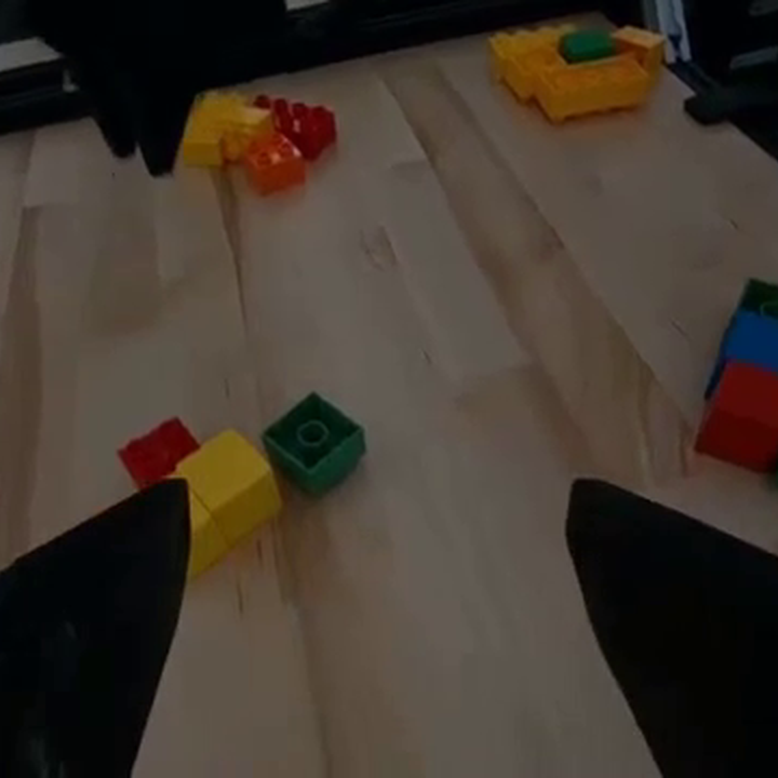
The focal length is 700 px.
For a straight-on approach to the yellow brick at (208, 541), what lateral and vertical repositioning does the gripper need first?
5.8 centimetres to the left and 9.6 centimetres down

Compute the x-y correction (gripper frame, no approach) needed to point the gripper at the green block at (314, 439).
1.6 centimetres to the left and 6.8 centimetres down

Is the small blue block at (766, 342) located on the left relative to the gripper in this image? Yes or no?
no

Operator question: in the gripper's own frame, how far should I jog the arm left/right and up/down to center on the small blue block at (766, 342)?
17.6 centimetres to the right and 2.4 centimetres down

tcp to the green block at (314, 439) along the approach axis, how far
18.6 centimetres

